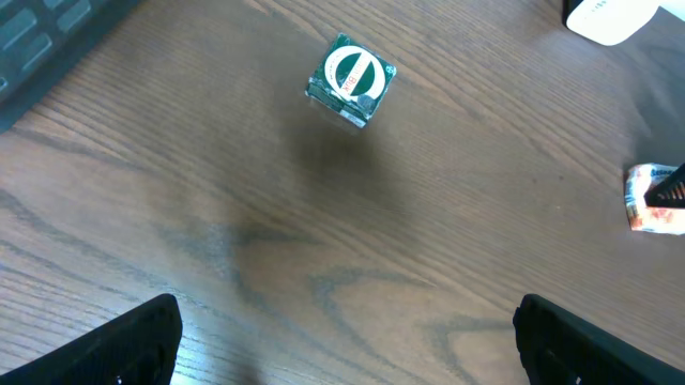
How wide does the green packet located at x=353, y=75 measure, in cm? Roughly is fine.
About 6 cm.

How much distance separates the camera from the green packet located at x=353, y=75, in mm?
About 307 mm.

